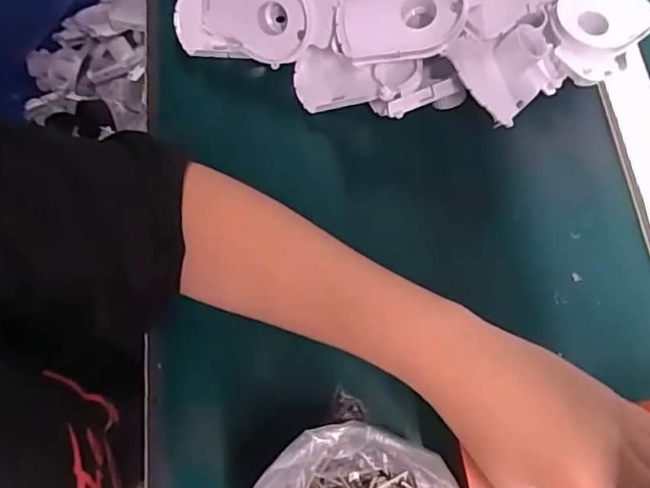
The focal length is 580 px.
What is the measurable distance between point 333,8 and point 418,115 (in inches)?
3.94

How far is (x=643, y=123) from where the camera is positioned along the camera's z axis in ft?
1.669

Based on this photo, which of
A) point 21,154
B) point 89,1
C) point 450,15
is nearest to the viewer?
point 21,154

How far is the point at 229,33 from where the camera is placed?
0.433 metres

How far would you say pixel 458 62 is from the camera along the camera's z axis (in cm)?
37.7

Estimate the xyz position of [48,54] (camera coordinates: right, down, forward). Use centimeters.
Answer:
(-38.9, -26.8, 82.5)

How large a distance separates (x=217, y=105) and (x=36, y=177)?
0.190 metres

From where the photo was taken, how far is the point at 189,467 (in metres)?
0.361

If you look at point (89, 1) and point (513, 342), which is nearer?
point (513, 342)

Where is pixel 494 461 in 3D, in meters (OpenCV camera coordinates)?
(0.076, 0.097, 0.261)

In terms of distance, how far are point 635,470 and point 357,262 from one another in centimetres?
16.0

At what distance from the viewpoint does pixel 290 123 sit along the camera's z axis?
1.445 feet

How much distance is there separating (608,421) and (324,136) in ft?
0.915

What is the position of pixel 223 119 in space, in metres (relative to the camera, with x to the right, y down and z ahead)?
(-0.077, -0.096, 0.442)

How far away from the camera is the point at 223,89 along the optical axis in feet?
1.481

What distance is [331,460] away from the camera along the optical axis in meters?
0.293

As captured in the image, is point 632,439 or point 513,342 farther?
point 513,342

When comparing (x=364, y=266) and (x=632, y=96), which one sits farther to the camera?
(x=632, y=96)

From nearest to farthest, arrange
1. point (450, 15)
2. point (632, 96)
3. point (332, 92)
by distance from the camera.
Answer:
1. point (450, 15)
2. point (332, 92)
3. point (632, 96)

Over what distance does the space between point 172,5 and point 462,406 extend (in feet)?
1.219

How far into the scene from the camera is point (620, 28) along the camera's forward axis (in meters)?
0.418

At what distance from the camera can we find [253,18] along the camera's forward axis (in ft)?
1.390

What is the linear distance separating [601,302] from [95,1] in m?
0.741
